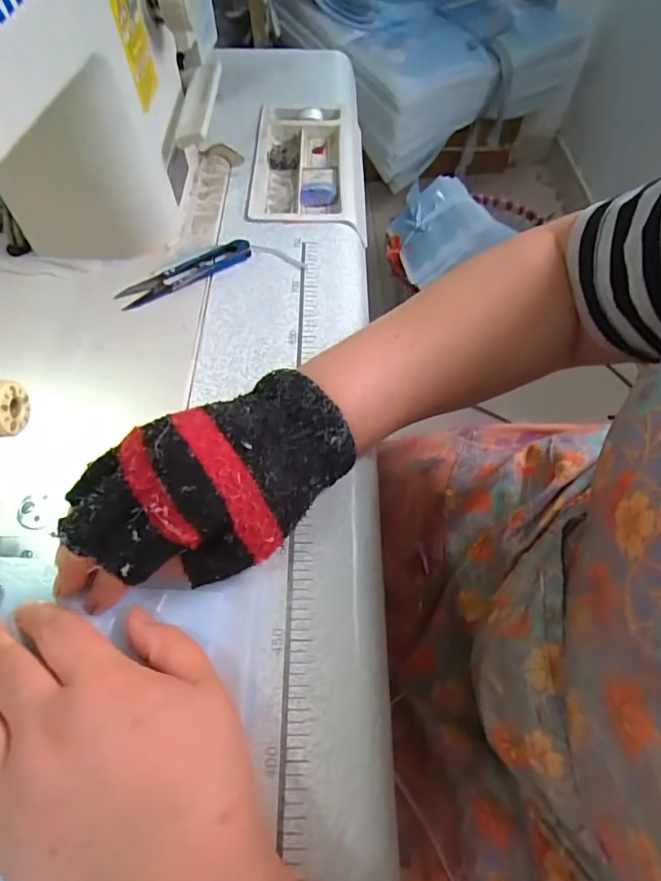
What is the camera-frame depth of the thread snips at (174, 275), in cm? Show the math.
Edges: (123, 308), (251, 249)
Real size across the view ≈ 10.5 cm
Size in the image = √((251 − 123)² + (308 − 249)²) = 141 px
Focal length ≈ 500 px
Depth = focal length × real size ÷ size in the image = 500 × 10.5 ÷ 141 = 37.2 cm
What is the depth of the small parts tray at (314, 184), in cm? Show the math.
Edges: (264, 106), (364, 246)
Real size across the view ≈ 15.6 cm
Size in the image = √((364 − 264)² + (246 − 106)²) = 172 px
Depth = focal length × real size ÷ size in the image = 500 × 15.6 ÷ 172 = 45.3 cm
